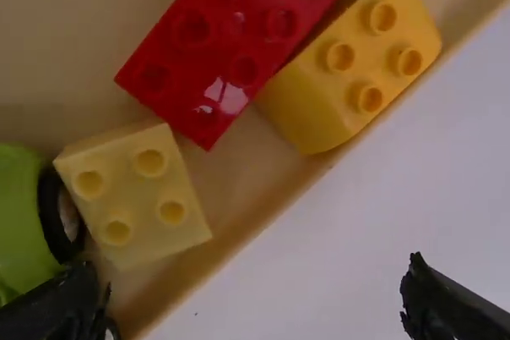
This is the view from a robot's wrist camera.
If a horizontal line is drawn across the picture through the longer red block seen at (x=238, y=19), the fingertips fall below it.
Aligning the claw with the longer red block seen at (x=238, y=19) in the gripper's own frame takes 0.003 metres left and 0.068 metres up.
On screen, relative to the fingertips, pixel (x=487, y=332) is lower.
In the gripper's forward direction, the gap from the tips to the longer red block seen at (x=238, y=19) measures 0.023 metres.
